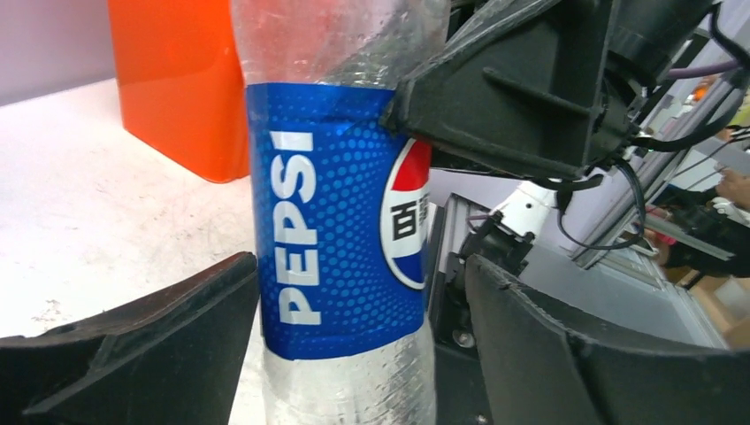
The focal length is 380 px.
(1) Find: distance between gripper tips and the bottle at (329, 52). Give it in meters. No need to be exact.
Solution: 0.08 meters.
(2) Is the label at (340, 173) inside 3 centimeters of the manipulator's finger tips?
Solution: No.
